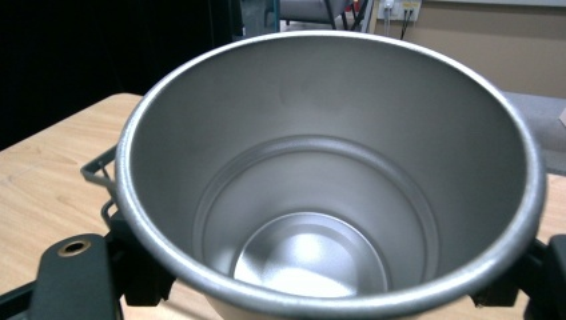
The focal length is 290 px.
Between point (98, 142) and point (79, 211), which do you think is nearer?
point (79, 211)

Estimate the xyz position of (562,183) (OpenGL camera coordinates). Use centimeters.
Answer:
(33.4, -2.8, -34.4)

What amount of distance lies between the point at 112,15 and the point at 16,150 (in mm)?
953

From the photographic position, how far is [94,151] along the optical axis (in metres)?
0.408

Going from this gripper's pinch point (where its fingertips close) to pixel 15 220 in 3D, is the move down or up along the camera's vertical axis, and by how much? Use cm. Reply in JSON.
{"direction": "down", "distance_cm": 5.9}

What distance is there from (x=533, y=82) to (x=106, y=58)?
2.495m

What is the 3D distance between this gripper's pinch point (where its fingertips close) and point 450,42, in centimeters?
228.9

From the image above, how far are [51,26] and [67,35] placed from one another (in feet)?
0.180

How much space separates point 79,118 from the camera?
486 millimetres

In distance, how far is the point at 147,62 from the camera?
1291mm

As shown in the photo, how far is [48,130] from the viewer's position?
0.456m

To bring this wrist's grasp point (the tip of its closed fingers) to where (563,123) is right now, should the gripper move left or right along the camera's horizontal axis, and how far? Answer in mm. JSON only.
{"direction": "right", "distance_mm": 1632}

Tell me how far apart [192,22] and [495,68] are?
194.7 centimetres

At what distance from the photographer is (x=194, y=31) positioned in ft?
4.794

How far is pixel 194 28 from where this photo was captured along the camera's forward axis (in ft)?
4.778

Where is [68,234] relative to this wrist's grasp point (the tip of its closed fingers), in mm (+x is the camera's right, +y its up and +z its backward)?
(-226, -69, -180)

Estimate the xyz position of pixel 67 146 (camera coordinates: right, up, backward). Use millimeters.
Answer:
(-313, 20, -419)

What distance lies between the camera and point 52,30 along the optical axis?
1.005 m

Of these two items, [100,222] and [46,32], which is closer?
[100,222]

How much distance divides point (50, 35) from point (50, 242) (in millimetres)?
1054

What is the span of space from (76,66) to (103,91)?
0.146 meters

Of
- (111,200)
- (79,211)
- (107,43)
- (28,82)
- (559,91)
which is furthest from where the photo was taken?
(559,91)

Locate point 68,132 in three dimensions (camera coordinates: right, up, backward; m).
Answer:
(-0.332, 0.042, -0.447)

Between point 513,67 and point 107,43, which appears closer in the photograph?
point 107,43

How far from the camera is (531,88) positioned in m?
1.930

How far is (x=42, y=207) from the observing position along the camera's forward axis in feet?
1.057

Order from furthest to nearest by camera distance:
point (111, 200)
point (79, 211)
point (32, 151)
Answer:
point (32, 151) → point (79, 211) → point (111, 200)
